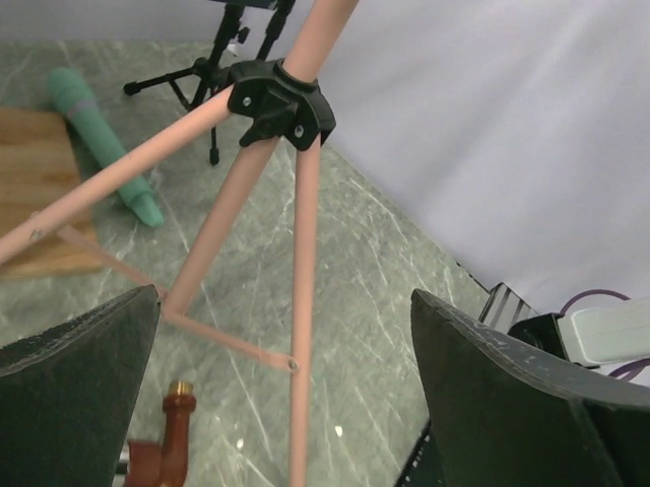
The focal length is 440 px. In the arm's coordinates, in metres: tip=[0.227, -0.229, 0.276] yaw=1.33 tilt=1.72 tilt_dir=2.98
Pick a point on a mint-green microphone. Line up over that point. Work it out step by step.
Mint-green microphone: at (100, 143)
Spot straight below the gripper: below the picture
Error right in the picture ≈ -0.141 m
Error up in the picture ≈ 0.341 m
Picture right, in the arm's axes = (cos(yaw), sin(yaw)) = (cos(1.33), sin(1.33)) = (0.238, 0.971)
Picture up, in the arm's axes = (-sin(yaw), cos(yaw)) = (-0.971, 0.238)
Move = error right · picture right + error up · picture up = -0.141 · (0.238, 0.971) + 0.341 · (-0.971, 0.238) = (-0.365, -0.056) m
New position = tip + move = (0.227, -0.229) + (-0.365, -0.056) = (-0.138, -0.285) m
Length of the move = √((-0.365)² + (-0.056)²) = 0.369 m
Lined up before moving (within 0.02 m)? 0.369 ≥ 0.02, so no
